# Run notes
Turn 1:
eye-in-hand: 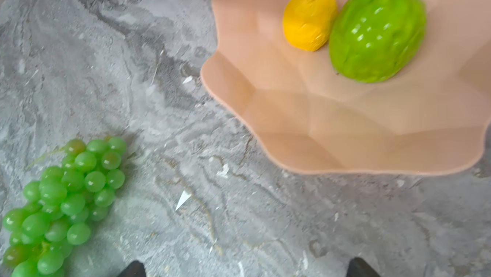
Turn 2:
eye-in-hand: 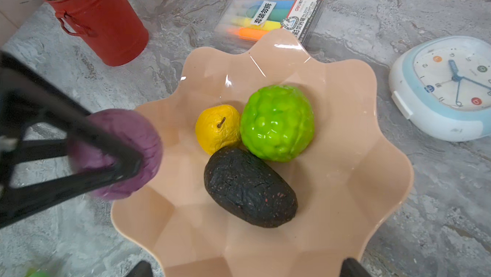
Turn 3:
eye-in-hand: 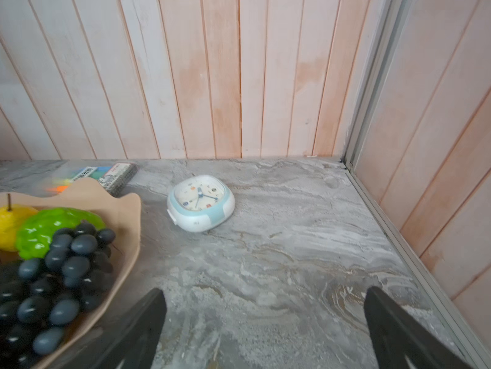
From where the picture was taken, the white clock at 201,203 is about 330 mm away.
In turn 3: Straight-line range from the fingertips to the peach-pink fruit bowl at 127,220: 249 mm.
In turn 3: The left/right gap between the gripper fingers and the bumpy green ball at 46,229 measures 230 mm left.
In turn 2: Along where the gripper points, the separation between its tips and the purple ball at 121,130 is 76 mm.
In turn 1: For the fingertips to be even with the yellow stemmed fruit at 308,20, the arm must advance 175 mm.
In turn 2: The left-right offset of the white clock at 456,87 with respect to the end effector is 206 mm right.
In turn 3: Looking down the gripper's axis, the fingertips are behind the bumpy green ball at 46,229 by 116 mm.
